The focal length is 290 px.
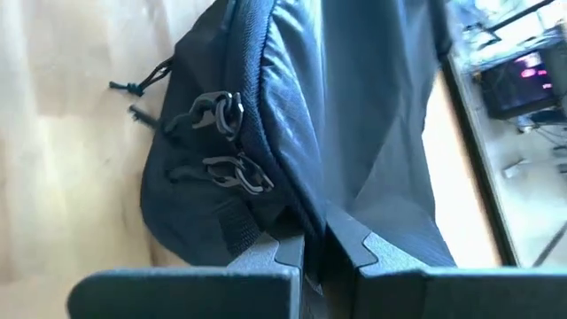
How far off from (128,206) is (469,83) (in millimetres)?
3366

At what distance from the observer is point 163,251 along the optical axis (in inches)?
7.26

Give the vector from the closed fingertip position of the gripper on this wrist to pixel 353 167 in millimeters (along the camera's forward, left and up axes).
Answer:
(97, -40, 13)

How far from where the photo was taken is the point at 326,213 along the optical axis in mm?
86

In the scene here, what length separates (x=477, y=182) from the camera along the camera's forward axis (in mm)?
462

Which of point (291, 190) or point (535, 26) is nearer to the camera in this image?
point (291, 190)

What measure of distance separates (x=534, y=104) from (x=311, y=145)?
335.5 cm

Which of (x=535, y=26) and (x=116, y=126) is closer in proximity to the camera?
(x=116, y=126)

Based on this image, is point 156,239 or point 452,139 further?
point 452,139

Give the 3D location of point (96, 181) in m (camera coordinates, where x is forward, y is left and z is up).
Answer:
(0.173, 0.113, -0.012)

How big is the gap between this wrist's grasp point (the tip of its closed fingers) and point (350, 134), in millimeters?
117

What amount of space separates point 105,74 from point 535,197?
3.786m

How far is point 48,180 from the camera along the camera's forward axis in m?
0.160

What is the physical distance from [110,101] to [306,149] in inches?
6.20

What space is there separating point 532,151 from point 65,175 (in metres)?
4.064

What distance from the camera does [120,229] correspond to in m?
0.174

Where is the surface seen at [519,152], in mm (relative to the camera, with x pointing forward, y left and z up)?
(2908, -2423, 81)

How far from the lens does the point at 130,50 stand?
20.2cm

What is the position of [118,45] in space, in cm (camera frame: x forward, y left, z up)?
(19.8, 11.4, 8.0)

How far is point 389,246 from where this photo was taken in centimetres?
6.7

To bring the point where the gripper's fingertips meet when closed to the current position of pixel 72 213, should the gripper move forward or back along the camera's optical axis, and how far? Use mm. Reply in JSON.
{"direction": "forward", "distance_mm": 54}

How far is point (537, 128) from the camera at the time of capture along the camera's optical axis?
3.193 m

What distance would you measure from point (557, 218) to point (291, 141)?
4.181 m

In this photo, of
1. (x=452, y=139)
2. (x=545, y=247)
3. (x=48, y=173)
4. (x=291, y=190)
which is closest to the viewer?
(x=291, y=190)

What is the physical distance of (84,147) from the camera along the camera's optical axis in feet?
0.569

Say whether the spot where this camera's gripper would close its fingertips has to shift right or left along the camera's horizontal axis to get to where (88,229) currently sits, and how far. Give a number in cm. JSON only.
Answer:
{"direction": "left", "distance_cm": 12.3}

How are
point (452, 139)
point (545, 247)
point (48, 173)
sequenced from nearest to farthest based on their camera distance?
point (48, 173)
point (452, 139)
point (545, 247)
